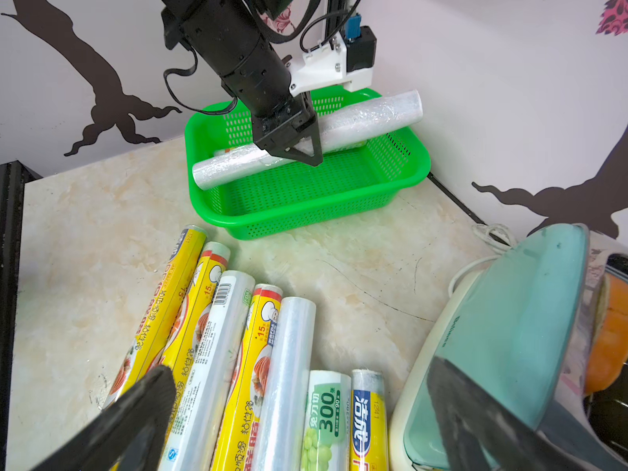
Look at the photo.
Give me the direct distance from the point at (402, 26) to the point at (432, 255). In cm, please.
41.8 cm.
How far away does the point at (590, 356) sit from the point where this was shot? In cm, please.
18.3 cm.
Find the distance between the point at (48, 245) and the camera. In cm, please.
39.9 cm.
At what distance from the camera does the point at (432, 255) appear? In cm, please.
44.4 cm.
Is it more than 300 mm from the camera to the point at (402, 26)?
Yes.
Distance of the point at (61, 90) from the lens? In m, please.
0.455 m.
